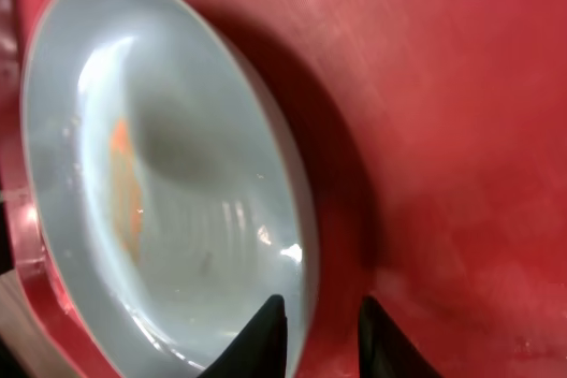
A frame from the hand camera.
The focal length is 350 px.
How far is the white plate at (130, 61) beyond where the jaws currently end, along the gripper axis?
Answer: 79 mm.
Distance and direction, both horizontal and vertical, from the gripper's aim to the white plate at (130, 61)?
Answer: Left by 80 mm / up by 57 mm.
